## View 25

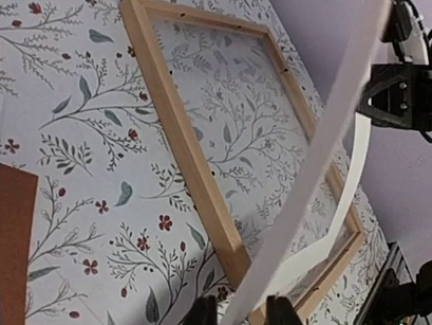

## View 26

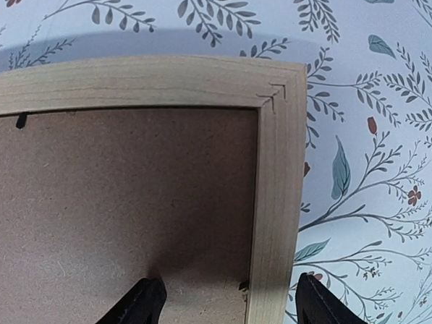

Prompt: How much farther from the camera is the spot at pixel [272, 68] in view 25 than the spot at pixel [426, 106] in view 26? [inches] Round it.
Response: 21

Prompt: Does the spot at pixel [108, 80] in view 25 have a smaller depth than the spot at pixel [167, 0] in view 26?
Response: No.

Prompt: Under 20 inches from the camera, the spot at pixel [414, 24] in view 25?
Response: Yes.

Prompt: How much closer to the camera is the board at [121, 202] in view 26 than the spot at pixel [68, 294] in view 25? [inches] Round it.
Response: 6

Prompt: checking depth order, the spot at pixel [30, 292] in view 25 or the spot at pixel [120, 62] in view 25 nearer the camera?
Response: spot at pixel [30, 292] in view 25

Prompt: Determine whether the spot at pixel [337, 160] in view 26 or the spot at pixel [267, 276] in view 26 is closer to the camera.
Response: spot at pixel [267, 276] in view 26

